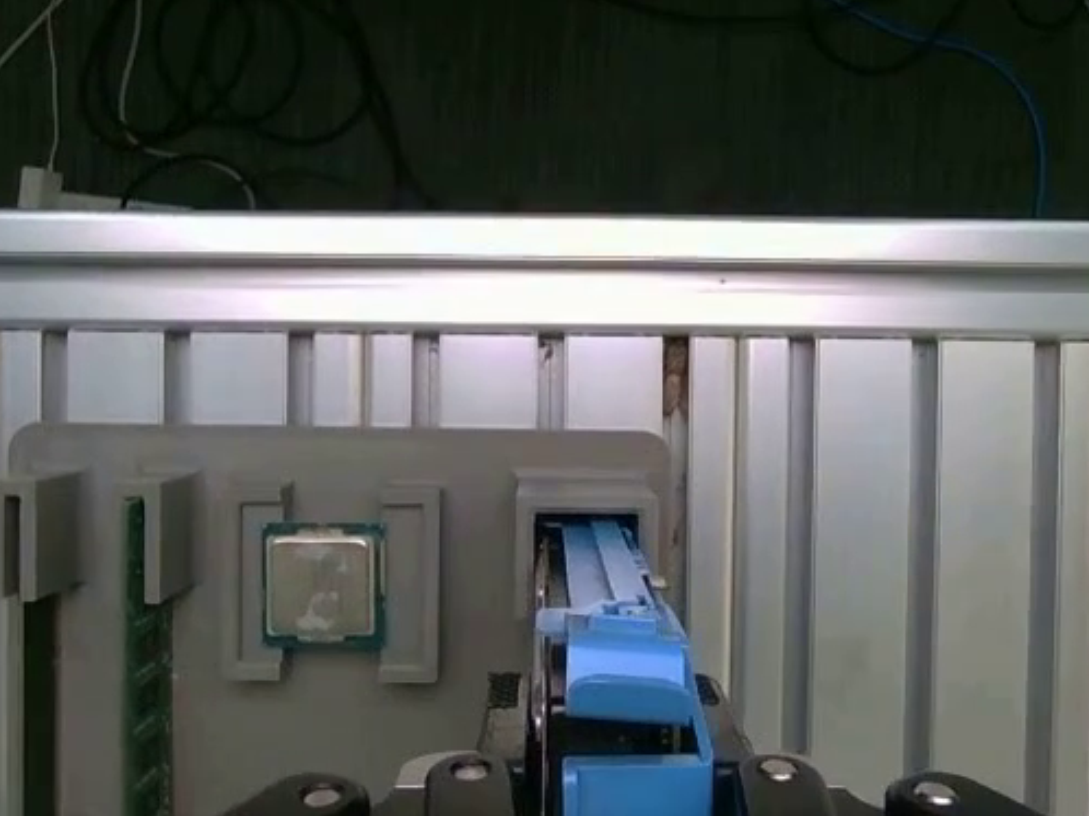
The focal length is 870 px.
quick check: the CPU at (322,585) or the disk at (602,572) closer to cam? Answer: Closer: the disk
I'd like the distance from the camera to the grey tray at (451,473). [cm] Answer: Maybe 26.8 centimeters.
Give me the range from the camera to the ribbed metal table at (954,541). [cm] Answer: Looks like 27.9 centimeters.
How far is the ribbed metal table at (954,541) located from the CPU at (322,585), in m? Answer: It comes to 0.200 meters.
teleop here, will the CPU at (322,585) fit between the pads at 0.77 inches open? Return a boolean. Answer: false
